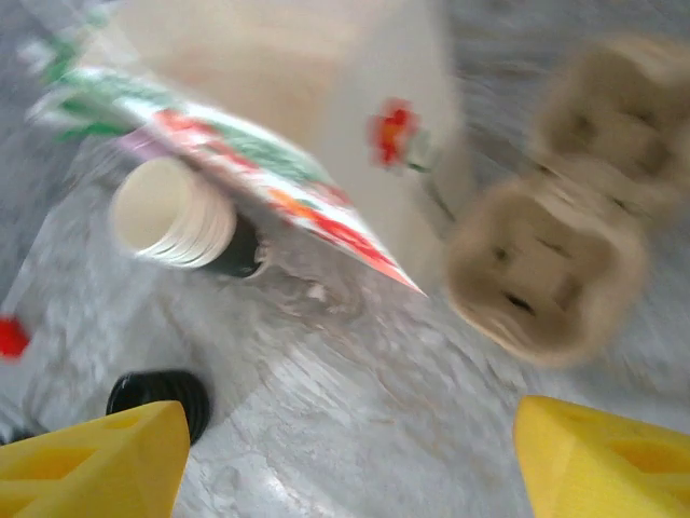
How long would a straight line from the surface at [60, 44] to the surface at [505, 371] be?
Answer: About 52.3 centimeters
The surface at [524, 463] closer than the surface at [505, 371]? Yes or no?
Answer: Yes
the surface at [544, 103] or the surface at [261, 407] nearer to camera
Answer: The surface at [544, 103]
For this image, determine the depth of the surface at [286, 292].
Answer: About 47.8 centimeters
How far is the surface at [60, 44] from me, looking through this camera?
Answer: About 40.8 centimeters
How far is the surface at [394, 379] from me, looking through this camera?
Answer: About 40.7 centimeters
